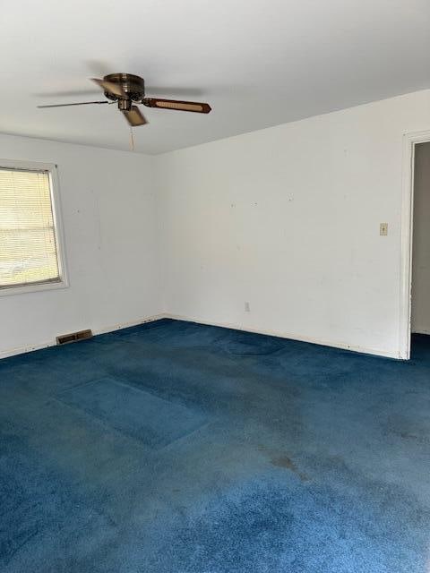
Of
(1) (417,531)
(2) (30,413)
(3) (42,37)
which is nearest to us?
(1) (417,531)

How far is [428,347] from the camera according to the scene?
162 inches

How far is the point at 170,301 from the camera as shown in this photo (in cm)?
606

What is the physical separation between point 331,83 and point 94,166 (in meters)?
3.21

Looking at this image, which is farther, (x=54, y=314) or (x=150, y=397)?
(x=54, y=314)

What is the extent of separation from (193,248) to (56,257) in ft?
5.91

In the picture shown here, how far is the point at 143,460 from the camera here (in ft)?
7.75

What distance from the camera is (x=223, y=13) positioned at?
2.00 meters

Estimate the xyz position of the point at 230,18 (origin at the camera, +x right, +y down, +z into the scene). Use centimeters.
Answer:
(8, -140, 204)

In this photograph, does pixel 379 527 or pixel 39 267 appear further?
pixel 39 267

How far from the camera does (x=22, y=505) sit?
6.64 ft

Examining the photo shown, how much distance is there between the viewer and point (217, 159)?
500cm

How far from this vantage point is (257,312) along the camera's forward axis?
4.95 metres

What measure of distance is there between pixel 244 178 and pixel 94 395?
3.00m

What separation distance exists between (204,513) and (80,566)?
1.91ft

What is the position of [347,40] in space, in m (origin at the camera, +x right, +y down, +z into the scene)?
(0.79, -1.48, 2.35)

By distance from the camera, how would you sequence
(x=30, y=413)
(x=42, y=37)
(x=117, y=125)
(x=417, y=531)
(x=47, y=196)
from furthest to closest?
1. (x=47, y=196)
2. (x=117, y=125)
3. (x=30, y=413)
4. (x=42, y=37)
5. (x=417, y=531)

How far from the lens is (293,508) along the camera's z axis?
1913 millimetres

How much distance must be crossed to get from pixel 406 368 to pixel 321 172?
2114mm

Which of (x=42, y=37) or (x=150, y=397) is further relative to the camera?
(x=150, y=397)

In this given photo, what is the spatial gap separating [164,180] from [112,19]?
3.72m

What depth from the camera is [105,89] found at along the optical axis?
259 cm

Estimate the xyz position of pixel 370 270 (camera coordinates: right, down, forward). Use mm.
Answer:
(1541, -155, 3877)
